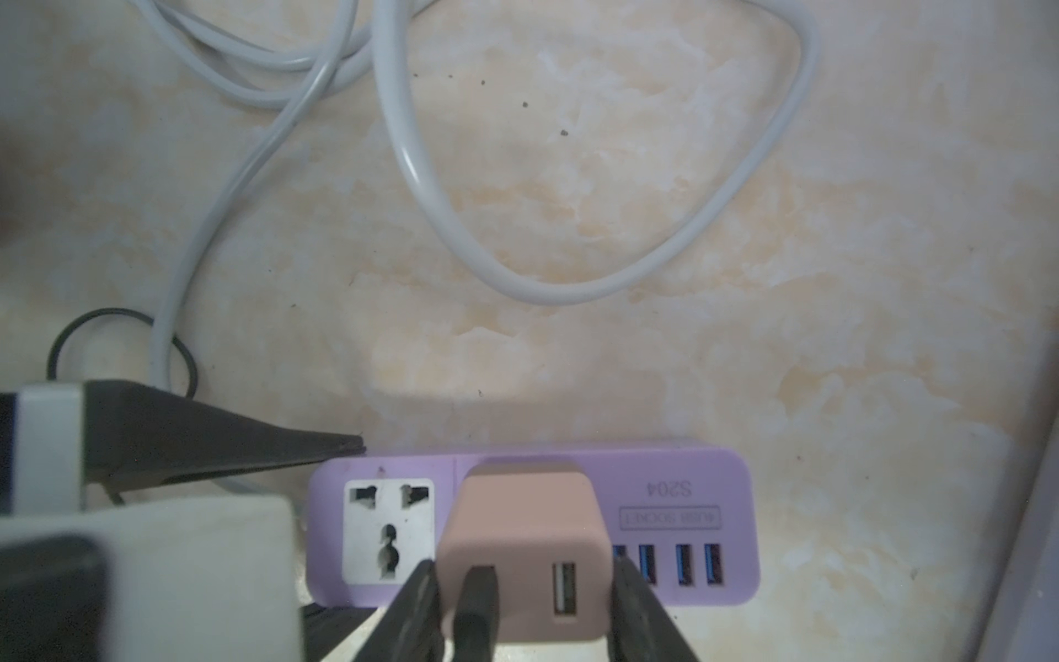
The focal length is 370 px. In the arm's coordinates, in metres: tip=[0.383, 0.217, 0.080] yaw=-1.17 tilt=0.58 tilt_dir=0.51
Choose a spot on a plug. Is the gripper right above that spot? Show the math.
Plug: pixel (524, 525)
Going straight down, the gripper lands at: (526, 558)
Error right in the picture: about 0.000 m
Error up in the picture: about 0.012 m
Picture right, in the arm's axes = (cos(yaw), sin(yaw)) = (cos(-1.17), sin(-1.17)) = (0.390, -0.921)
Picture up, in the arm's axes = (-sin(yaw), cos(yaw)) = (0.921, 0.390)
Move = error right * picture right + error up * picture up = 0.000 * (0.390, -0.921) + 0.012 * (0.921, 0.390) = (0.011, 0.005) m
Target = tip + move = (0.383, 0.217) + (0.011, 0.005) = (0.394, 0.222) m
Length of the move = sqrt(0.011^2 + 0.005^2) = 0.012 m
Lined up (within 0.02 m)? 0.012 < 0.02, so yes
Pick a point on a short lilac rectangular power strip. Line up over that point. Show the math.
Short lilac rectangular power strip: pixel (674, 495)
Going straight down, the gripper lands at: (526, 558)
Error right in the picture: about 0.046 m
Error up in the picture: about 0.009 m
Picture right, in the arm's axes = (cos(yaw), sin(yaw)) = (cos(-1.17), sin(-1.17)) = (0.390, -0.921)
Picture up, in the arm's axes = (-sin(yaw), cos(yaw)) = (0.921, 0.390)
Move = error right * picture right + error up * picture up = 0.046 * (0.390, -0.921) + 0.009 * (0.921, 0.390) = (0.026, -0.039) m
Target = tip + move = (0.383, 0.217) + (0.026, -0.039) = (0.409, 0.178) m
Length of the move = sqrt(0.026^2 + (-0.039)^2) = 0.047 m
Already lined up (within 0.02 m)? 0.047 >= 0.02, so no
